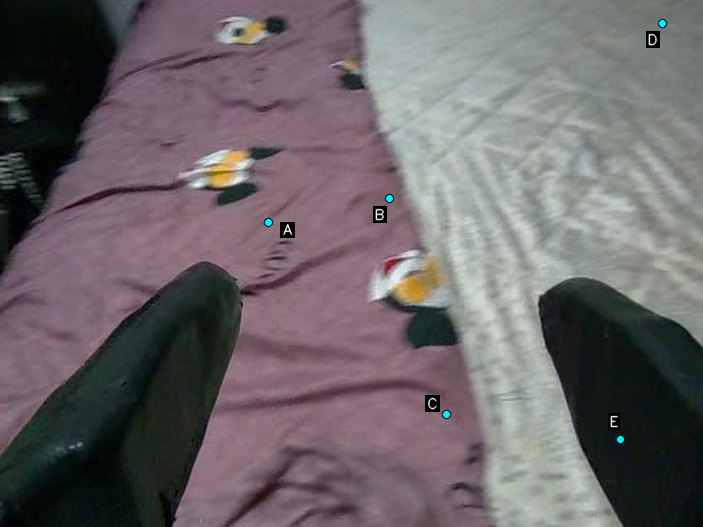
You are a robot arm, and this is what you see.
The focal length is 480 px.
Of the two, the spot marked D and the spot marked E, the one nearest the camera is the spot marked E.
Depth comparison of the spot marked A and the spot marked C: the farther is the spot marked A.
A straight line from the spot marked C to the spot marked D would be 85.3 centimetres long.
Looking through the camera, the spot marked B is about 56.3 centimetres away.
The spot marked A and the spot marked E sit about 50.9 centimetres from each other.
